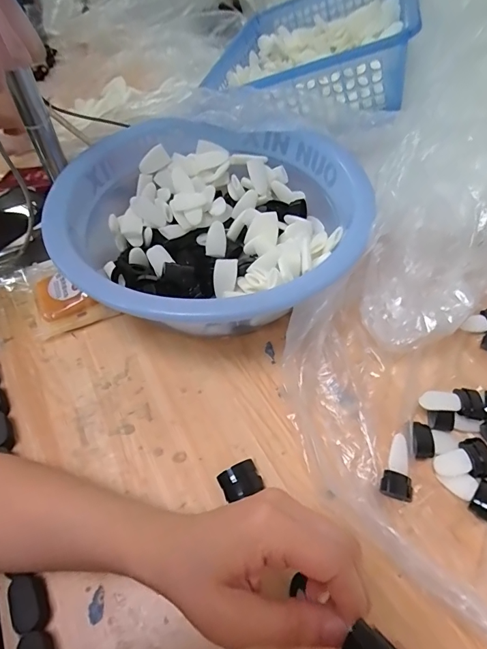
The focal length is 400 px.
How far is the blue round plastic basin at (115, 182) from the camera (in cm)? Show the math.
Endpoints: (41, 216), (365, 247)
Real span ≈ 37.9 cm
Span in the image = sqrt((365 - 41)^2 + (247 - 216)^2) = 325 px
Distance = focal length * real span / span in the image = 400 * 37.9 / 325 = 46.6 cm
